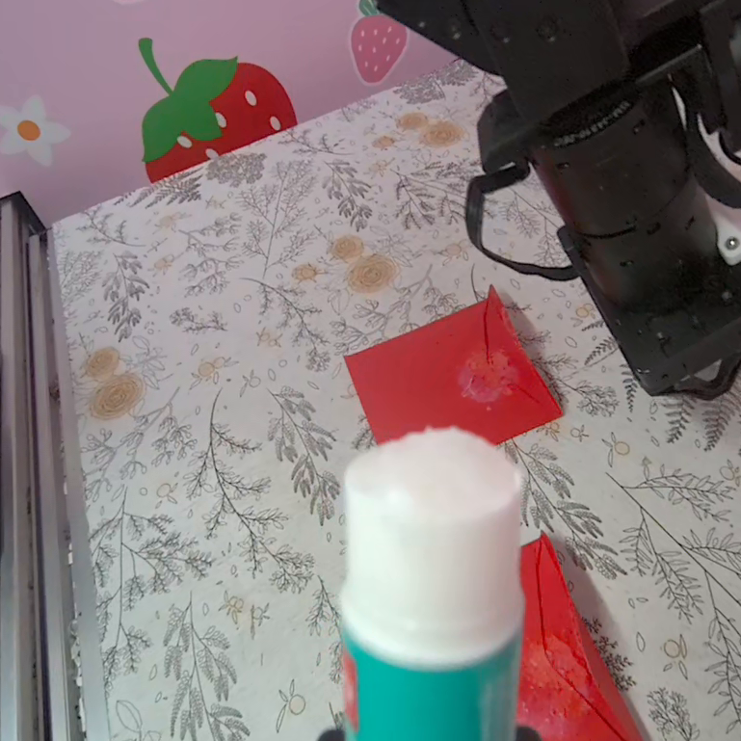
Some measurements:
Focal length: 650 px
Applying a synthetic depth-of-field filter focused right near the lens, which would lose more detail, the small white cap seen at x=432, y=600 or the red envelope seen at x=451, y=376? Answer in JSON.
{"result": "the red envelope"}

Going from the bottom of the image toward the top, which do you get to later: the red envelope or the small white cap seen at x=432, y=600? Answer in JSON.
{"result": "the red envelope"}

